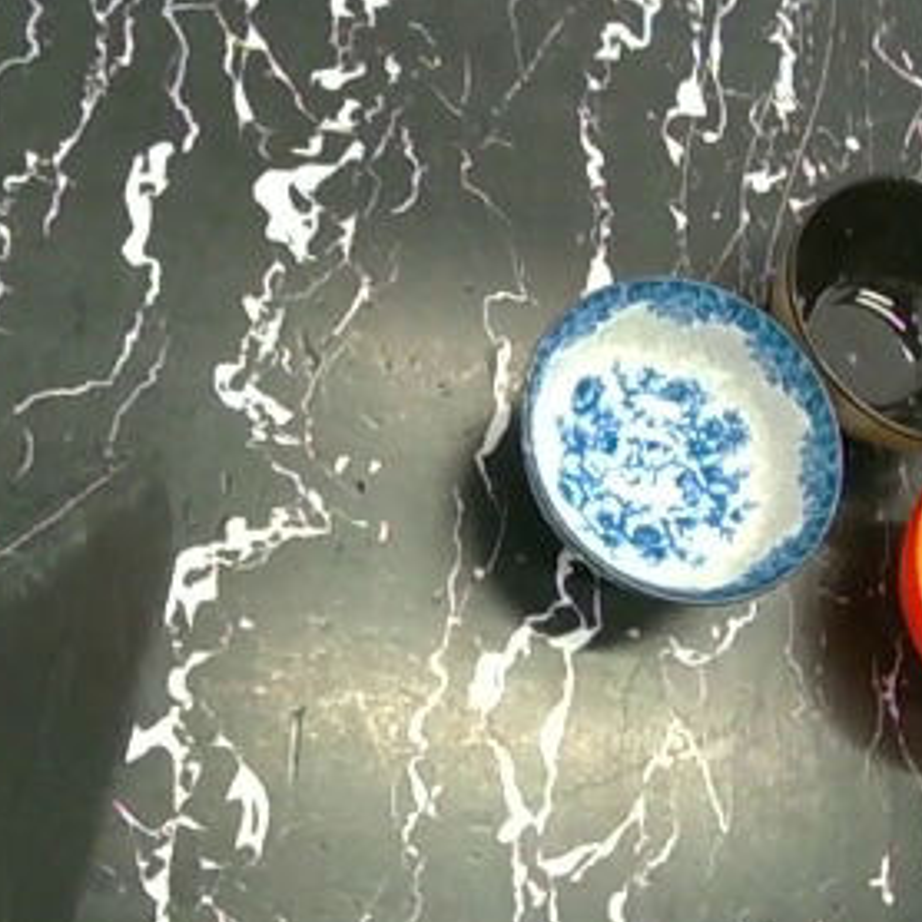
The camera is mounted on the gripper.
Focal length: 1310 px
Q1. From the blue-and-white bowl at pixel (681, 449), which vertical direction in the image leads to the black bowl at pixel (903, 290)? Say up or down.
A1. up

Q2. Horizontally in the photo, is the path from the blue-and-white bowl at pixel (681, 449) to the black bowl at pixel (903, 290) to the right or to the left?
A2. right

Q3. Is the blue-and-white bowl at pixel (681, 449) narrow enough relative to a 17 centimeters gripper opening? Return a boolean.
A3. true

